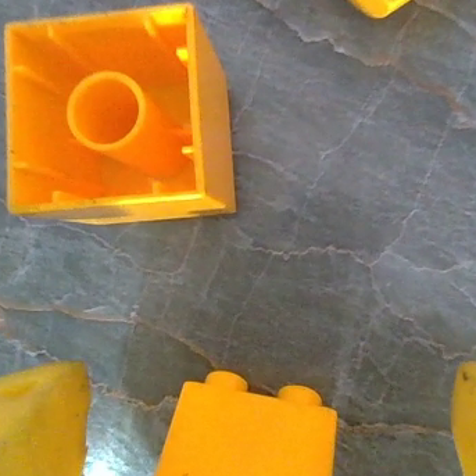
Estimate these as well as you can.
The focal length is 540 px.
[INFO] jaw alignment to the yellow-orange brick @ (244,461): 0.5cm to the left and 1.6cm down
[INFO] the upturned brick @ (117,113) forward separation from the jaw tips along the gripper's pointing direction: 2.3cm
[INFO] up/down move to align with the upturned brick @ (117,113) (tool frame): 4.2cm up
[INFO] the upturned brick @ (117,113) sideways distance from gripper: 2.7cm to the left
